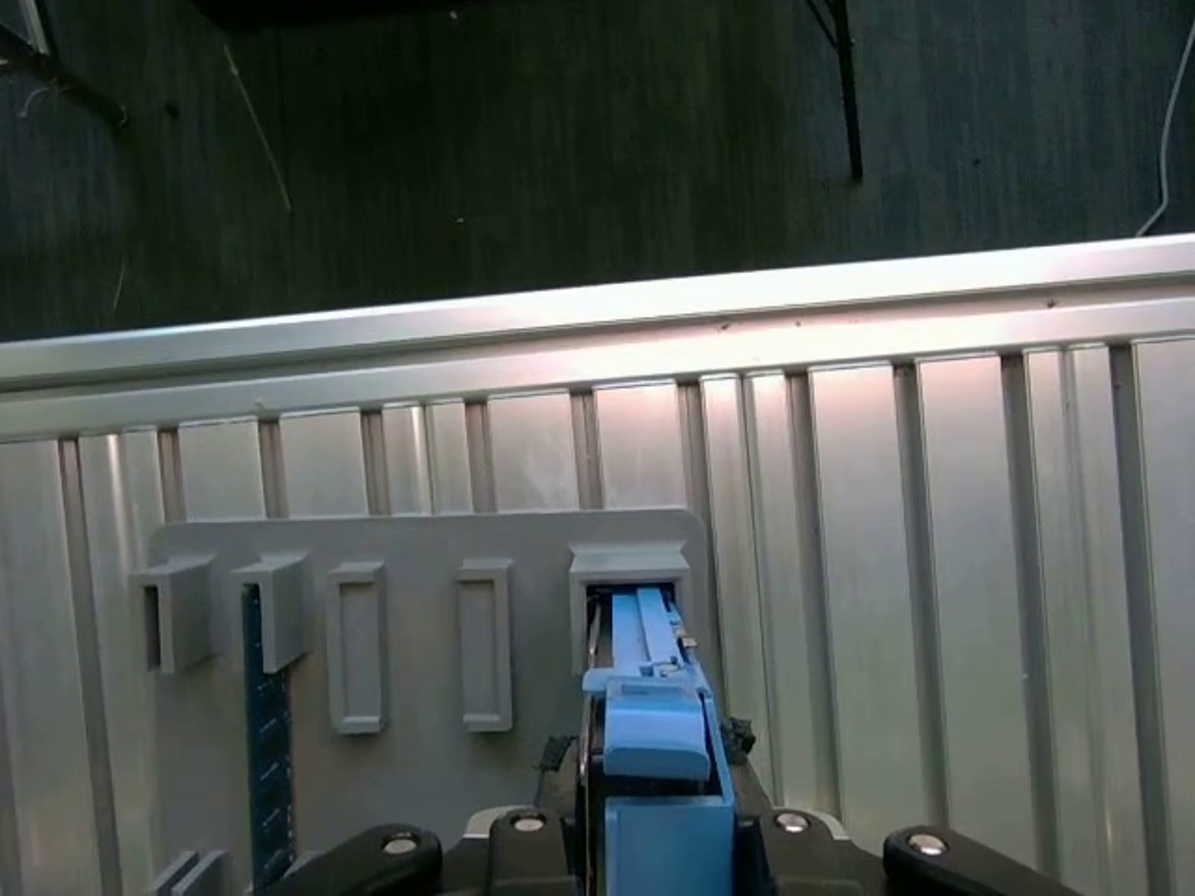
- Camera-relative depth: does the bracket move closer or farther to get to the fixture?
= farther
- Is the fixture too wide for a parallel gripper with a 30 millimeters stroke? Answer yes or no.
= No.
